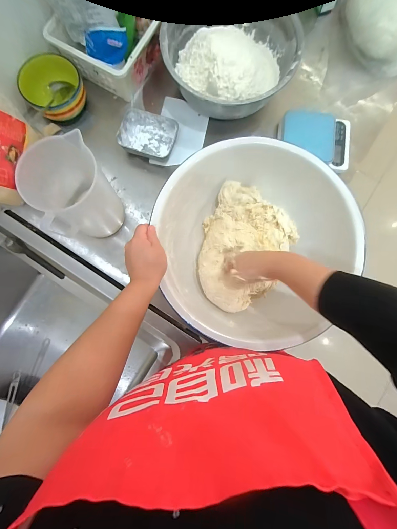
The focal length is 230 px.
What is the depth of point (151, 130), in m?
0.566
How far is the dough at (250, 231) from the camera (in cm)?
51.4
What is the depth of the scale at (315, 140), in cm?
60.3
